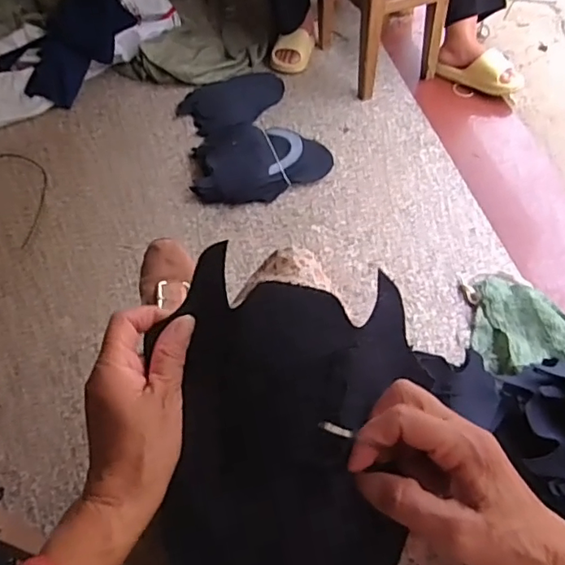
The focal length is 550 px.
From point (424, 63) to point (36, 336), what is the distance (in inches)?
45.32

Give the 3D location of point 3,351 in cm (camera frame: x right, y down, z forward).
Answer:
(-50.7, 12.4, 99.9)

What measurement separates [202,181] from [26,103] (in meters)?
0.60

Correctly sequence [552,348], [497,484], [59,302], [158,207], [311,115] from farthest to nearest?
1. [311,115]
2. [158,207]
3. [59,302]
4. [552,348]
5. [497,484]

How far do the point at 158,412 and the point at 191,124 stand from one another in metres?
1.14

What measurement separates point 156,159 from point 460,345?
0.80 m

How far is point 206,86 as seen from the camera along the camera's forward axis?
146.6 cm

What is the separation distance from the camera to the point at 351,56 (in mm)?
1560

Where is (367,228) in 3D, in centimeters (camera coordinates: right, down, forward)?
(17.7, -11.2, 113.8)

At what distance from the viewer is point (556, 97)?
145.6cm

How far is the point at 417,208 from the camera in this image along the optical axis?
1170 mm

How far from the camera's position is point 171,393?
34.7 centimetres

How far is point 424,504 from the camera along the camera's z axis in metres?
0.30

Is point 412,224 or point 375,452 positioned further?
point 412,224

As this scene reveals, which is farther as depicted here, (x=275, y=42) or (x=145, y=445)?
(x=275, y=42)

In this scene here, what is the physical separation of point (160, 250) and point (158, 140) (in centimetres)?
71.4

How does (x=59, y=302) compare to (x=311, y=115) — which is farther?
(x=311, y=115)

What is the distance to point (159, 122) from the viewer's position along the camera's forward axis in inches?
54.88

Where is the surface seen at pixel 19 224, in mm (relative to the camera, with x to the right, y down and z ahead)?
(-577, -128, 1196)

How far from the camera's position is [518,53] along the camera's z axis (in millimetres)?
1585

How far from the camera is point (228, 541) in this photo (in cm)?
34.3

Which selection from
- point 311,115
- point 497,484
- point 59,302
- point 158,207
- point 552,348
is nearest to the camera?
point 497,484

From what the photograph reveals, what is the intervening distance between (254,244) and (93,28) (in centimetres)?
85.3
